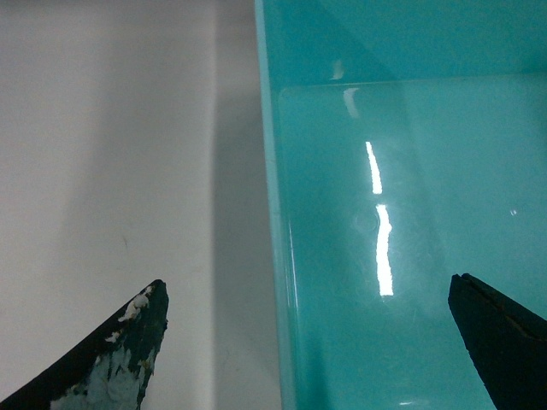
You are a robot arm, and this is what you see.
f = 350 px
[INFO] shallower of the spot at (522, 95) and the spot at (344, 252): the spot at (344, 252)
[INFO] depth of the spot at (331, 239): 211 mm
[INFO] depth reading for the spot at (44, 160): 235 mm
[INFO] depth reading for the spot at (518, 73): 254 mm
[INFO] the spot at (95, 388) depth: 66 mm
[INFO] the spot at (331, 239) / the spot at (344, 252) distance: 11 mm
